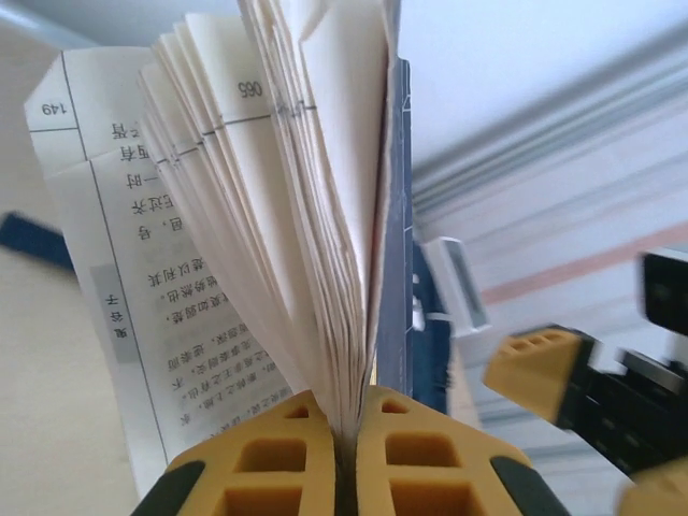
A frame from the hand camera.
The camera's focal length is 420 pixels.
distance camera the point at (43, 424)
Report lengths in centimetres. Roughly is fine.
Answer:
25
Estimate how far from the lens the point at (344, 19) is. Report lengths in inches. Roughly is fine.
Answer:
3
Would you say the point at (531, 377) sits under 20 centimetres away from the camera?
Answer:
no
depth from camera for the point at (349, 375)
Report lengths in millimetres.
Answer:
72
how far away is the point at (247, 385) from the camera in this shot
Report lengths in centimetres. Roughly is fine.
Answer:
14
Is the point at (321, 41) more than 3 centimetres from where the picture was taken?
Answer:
yes
